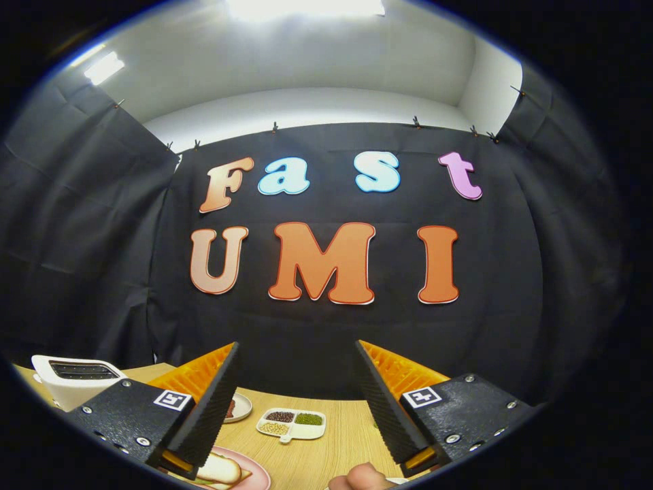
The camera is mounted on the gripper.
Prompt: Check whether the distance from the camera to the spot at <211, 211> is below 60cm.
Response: no

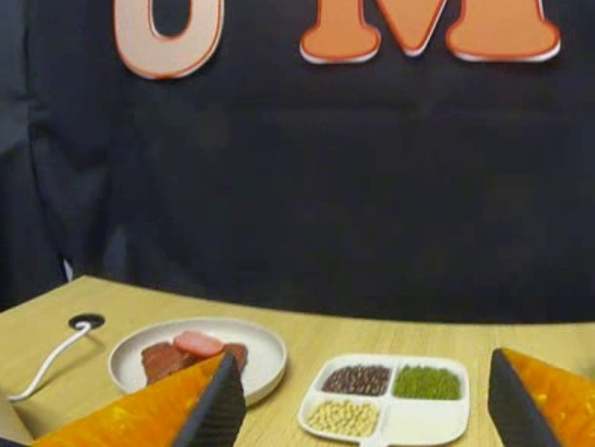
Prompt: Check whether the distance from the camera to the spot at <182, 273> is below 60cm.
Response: no

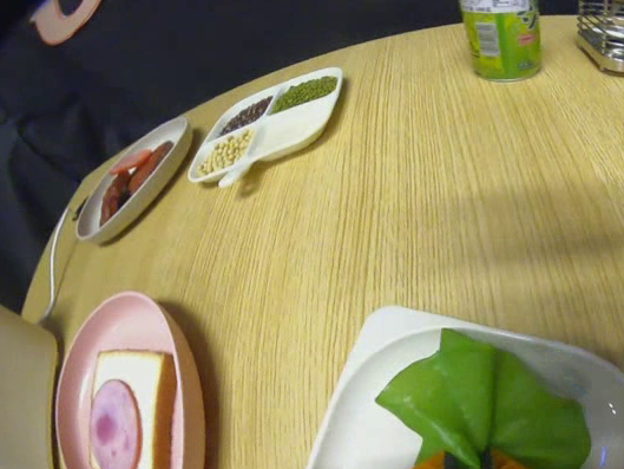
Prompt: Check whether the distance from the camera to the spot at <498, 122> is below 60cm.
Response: yes

